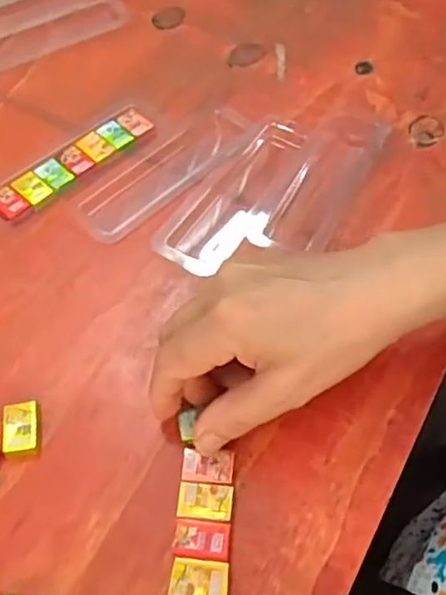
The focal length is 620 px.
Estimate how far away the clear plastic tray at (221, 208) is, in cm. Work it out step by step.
Edge pixels: (304, 132), (184, 270)
Real size ≈ 11.8 cm
Size in the image = sqrt((304 - 184)^2 + (270 - 132)^2) = 183 px
Distance = focal length * real size / size in the image = 620 * 11.8 / 183 = 40.0 cm
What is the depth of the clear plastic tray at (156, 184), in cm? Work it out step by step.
Edge pixels: (86, 230), (241, 115)
Real size ≈ 12.7 cm
Size in the image = sqrt((241 - 86)^2 + (230 - 115)^2) = 193 px
Distance = focal length * real size / size in the image = 620 * 12.7 / 193 = 40.8 cm
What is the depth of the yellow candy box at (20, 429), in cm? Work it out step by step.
Edge pixels: (21, 402), (21, 456)
Real size ≈ 2.8 cm
Size in the image = 456 - 402 = 54 px
Distance = focal length * real size / size in the image = 620 * 2.8 / 54 = 32.1 cm
